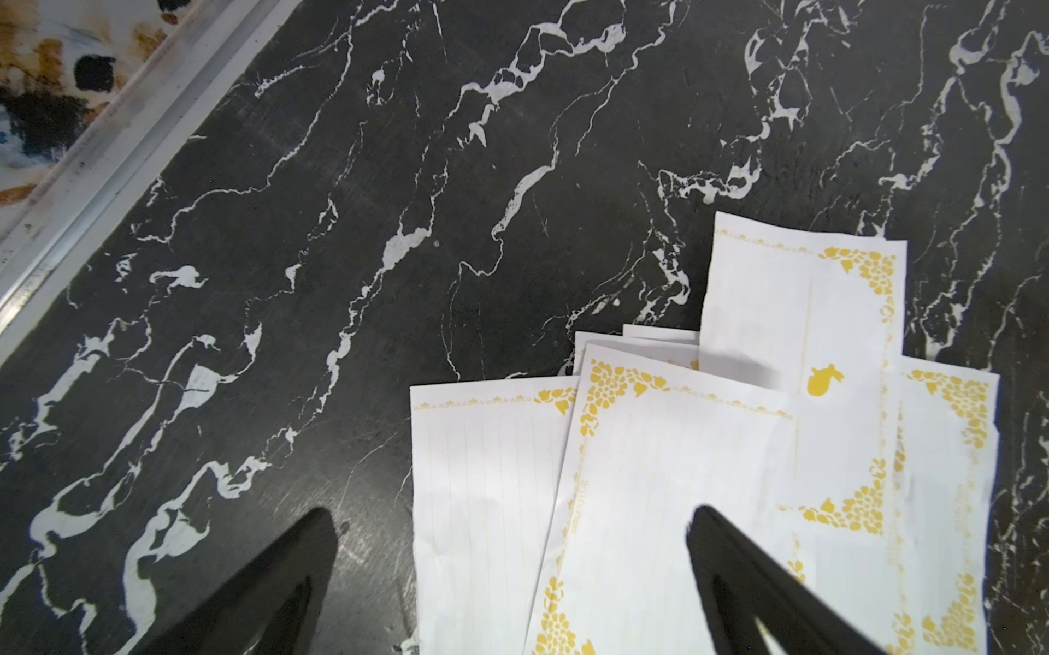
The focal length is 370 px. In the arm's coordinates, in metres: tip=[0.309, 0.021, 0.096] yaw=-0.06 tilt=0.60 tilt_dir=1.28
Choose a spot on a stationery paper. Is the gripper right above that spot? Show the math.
Stationery paper: pixel (489, 430)
Spot straight below the gripper: (487, 451)
Offset right in the image ≈ 0.000 m
Offset up in the image ≈ 0.009 m
Image right, in the arm's axes = (cos(yaw), sin(yaw)) = (cos(-0.06), sin(-0.06)) = (0.998, -0.060)
Image up, in the arm's axes = (-sin(yaw), cos(yaw)) = (0.060, 0.998)
Move = offset right × image right + offset up × image up = 0.000 × (0.998, -0.060) + 0.009 × (0.060, 0.998) = (0.001, 0.009) m
Goal = tip + move = (0.309, 0.021) + (0.001, 0.009) = (0.310, 0.030) m
Distance to move = √(0.001² + 0.009²) = 0.009 m
Lined up (within 0.02 m)? 0.009 < 0.02, so yes
